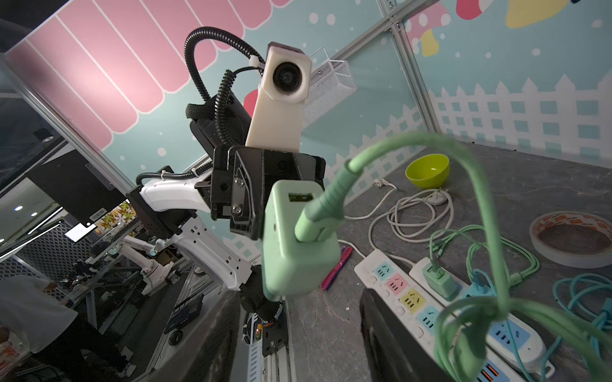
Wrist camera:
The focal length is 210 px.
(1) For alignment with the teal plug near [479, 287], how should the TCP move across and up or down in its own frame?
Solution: 25.2 centimetres to the right, 17.0 centimetres down
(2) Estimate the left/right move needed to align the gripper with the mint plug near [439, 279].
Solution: 22.2 centimetres to the right
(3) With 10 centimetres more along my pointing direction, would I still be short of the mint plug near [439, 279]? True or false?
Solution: True
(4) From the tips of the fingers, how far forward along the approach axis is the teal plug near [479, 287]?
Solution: 15.0 centimetres
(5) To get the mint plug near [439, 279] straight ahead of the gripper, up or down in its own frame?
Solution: Down
